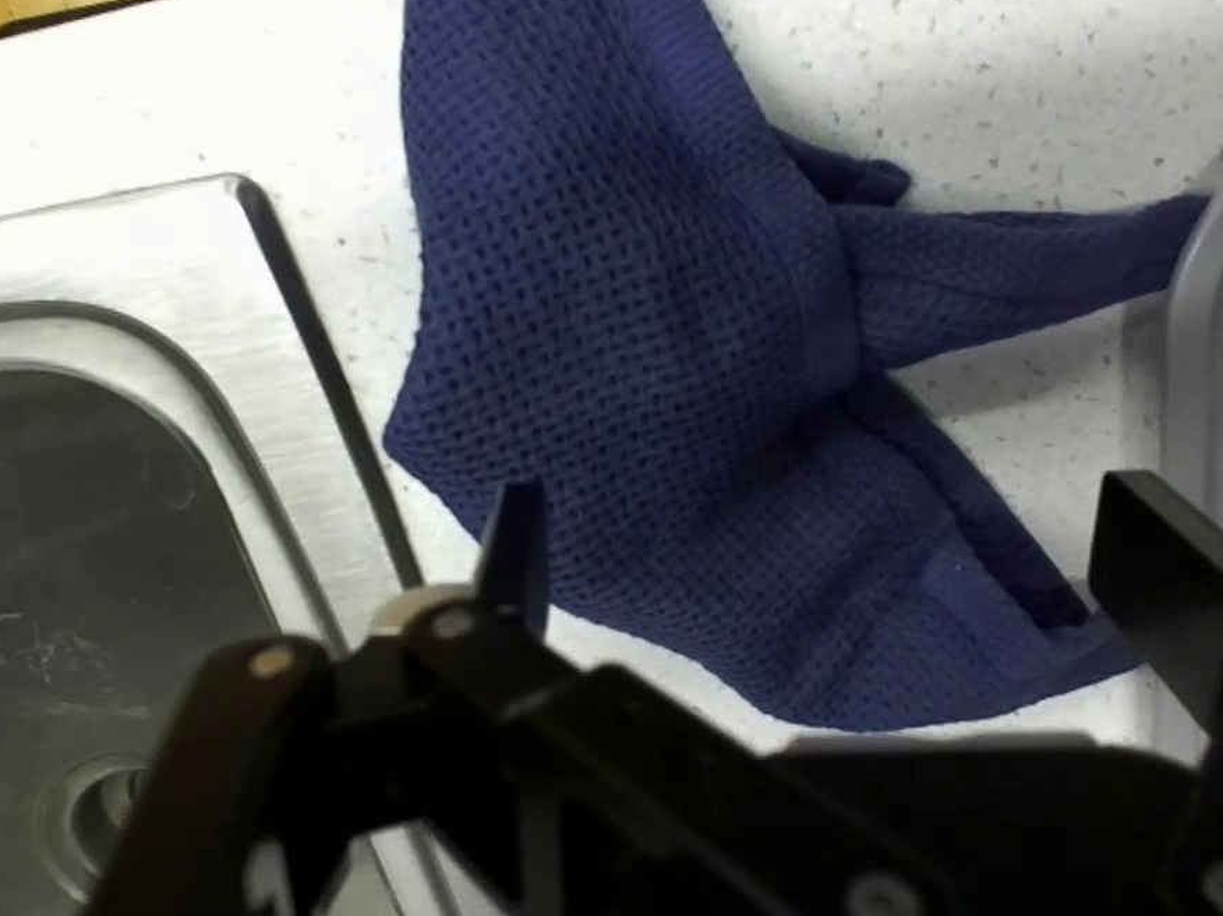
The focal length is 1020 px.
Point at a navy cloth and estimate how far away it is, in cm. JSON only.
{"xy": [685, 283], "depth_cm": 22.8}
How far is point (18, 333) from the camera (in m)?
0.283
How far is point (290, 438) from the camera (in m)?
0.291
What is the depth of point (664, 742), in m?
0.087
